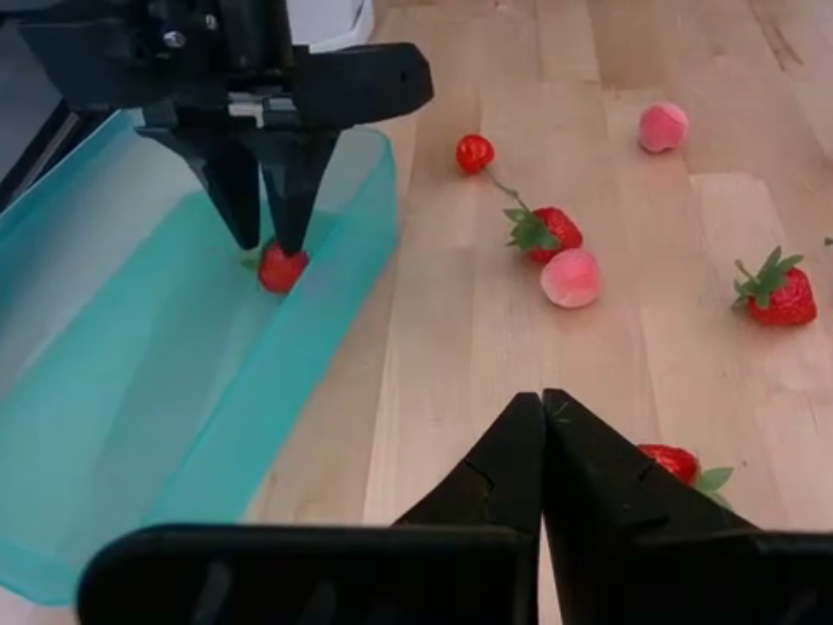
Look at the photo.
In the wrist camera image, does the strawberry at (774, 292) need to be moved right or left to be at the pink berry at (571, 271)? Answer: left
Is the pink berry narrow enough for a parallel gripper with a 5.9 centimetres stroke? Answer: yes
